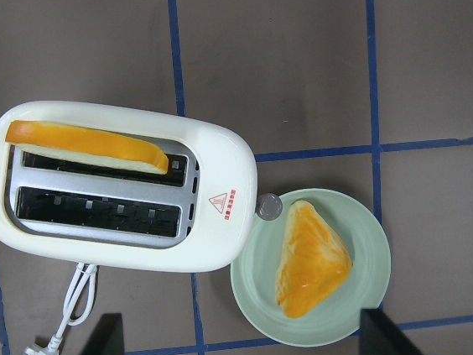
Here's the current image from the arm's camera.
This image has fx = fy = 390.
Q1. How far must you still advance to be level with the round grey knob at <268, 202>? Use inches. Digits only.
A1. 7.3

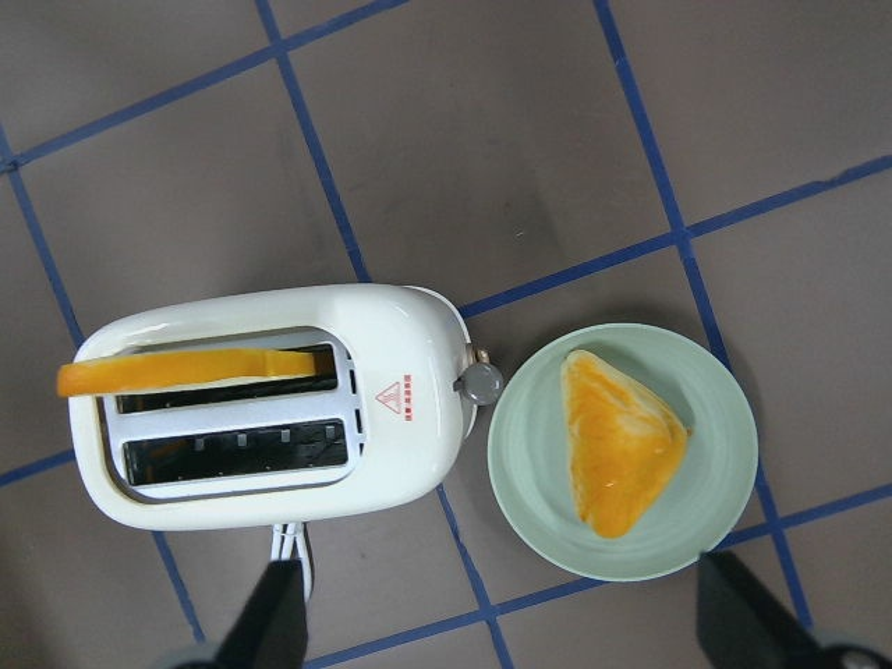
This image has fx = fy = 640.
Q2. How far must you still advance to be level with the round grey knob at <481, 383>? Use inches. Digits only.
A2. 8.3

